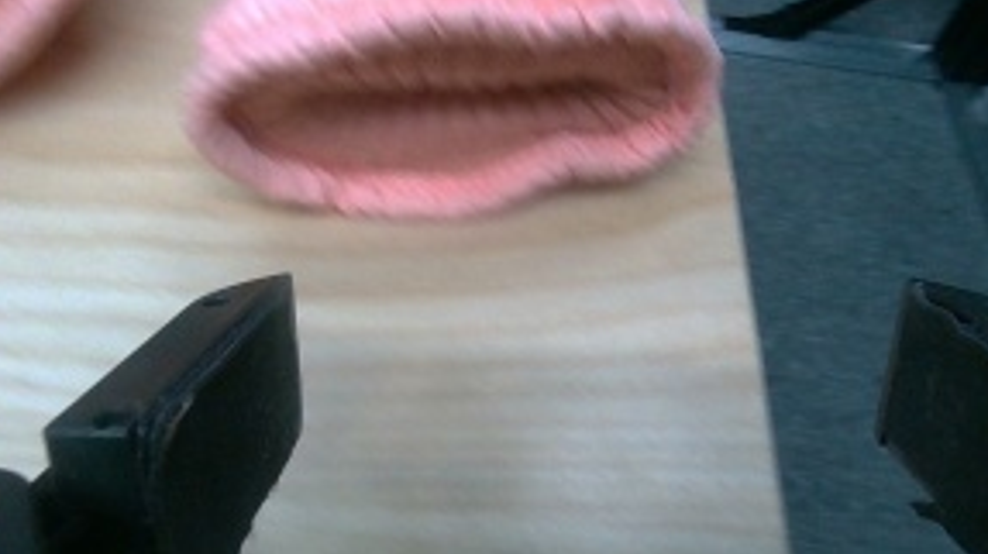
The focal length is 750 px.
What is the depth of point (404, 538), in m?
0.120
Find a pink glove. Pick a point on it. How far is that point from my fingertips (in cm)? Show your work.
Where the fingertips would meet: at (573, 342), depth ≈ 11.2 cm
Pink glove: at (463, 60), depth ≈ 13.0 cm
Ahead = object depth - fingertip depth = 13.0 - 11.2 = 1.8 cm
Right of the fingertips ≈ -1.8 cm
Down from the fingertips ≈ -4.8 cm
Straight-line distance = √(ahead² + right² + down²) = √(1.8² + (-1.8)² + (-4.8)²) = 5.4 cm
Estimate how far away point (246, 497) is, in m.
0.082
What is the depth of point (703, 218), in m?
0.164
